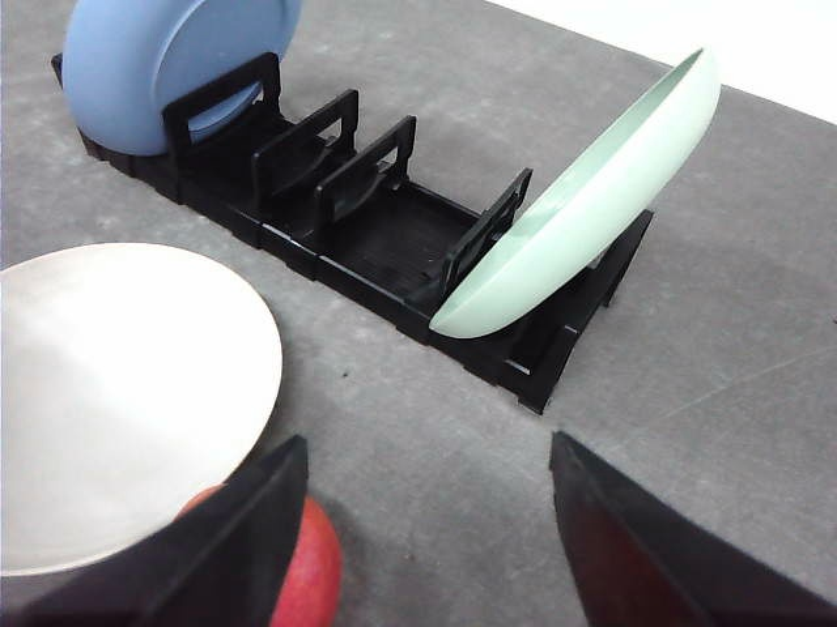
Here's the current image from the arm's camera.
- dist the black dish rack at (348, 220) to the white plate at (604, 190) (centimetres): 22
